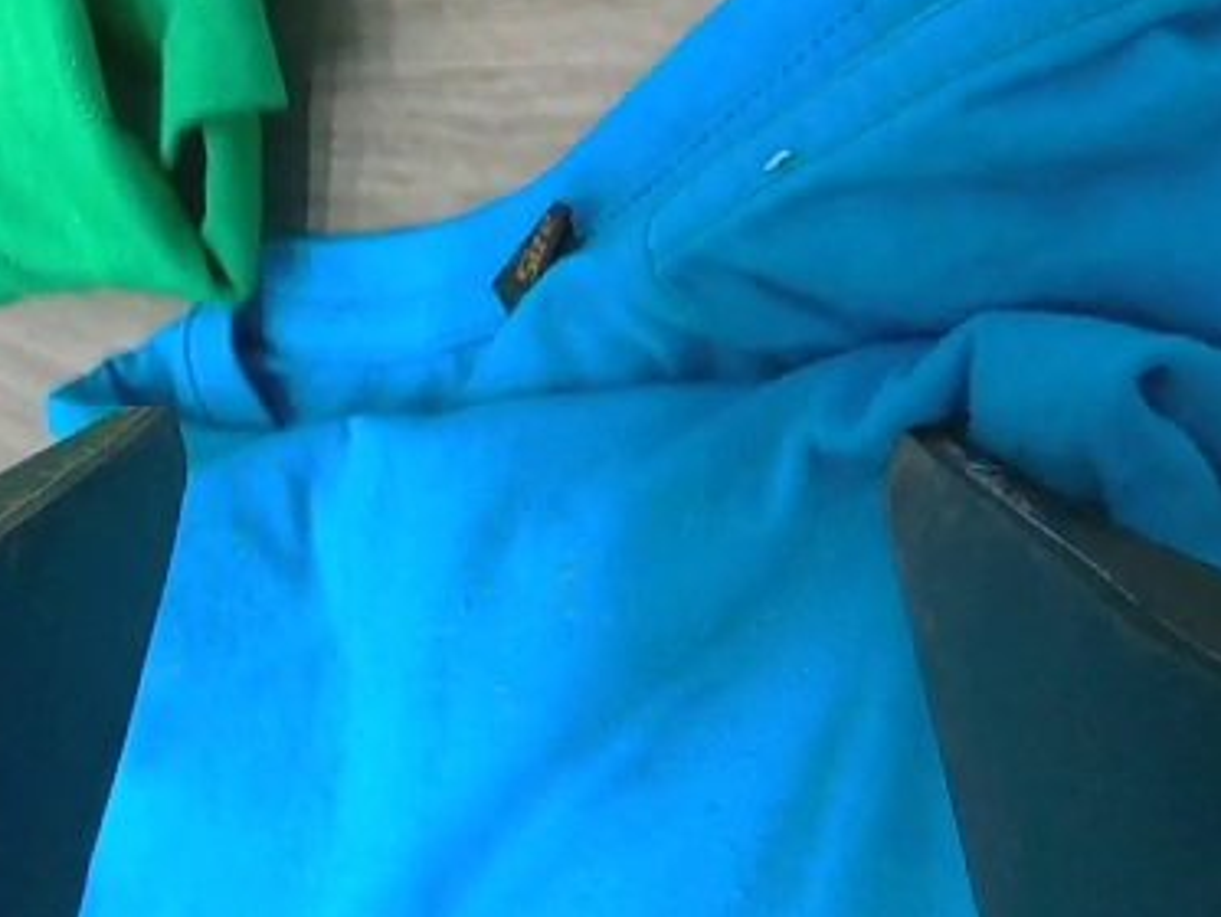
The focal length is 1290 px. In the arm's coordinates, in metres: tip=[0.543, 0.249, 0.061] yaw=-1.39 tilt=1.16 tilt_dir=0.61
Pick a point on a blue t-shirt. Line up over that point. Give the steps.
Blue t-shirt: pixel (528, 774)
Going straight down, the gripper lands at: (663, 453)
Gap right in the picture ~ -0.024 m
Gap up in the picture ~ -0.046 m
Picture right, in the arm's axes = (cos(yaw), sin(yaw)) = (cos(-1.39), sin(-1.39)) = (0.180, -0.984)
Picture up, in the arm's axes = (-sin(yaw), cos(yaw)) = (0.984, 0.180)
Move = gap right * picture right + gap up * picture up = -0.024 * (0.180, -0.984) + (-0.046) * (0.984, 0.180) = (-0.050, 0.015) m
Target = tip + move = (0.543, 0.249) + (-0.050, 0.015) = (0.493, 0.264) m
Distance to move = sqrt((-0.050)**2 + 0.015**2) = 0.052 m
Lined up to begin with (within 0.02 m)? 0.052 >= 0.02, so no
